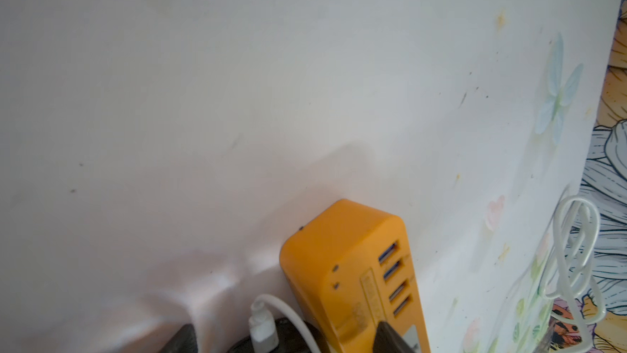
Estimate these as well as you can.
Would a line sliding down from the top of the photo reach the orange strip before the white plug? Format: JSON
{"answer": "yes"}
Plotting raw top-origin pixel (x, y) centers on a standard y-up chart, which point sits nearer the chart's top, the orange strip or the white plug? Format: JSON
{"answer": "the white plug"}
